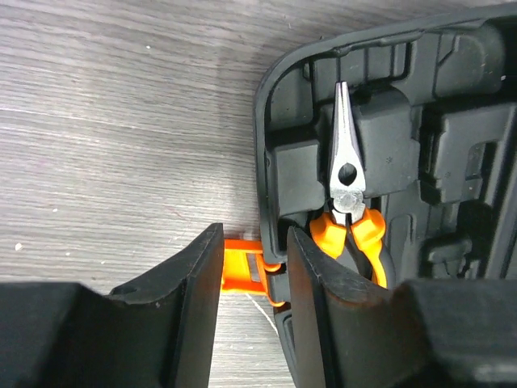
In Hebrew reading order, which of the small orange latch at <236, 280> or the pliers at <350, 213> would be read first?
the pliers
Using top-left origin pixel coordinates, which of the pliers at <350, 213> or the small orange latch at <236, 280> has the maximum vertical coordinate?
the small orange latch
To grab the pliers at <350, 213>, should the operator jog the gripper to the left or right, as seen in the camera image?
right
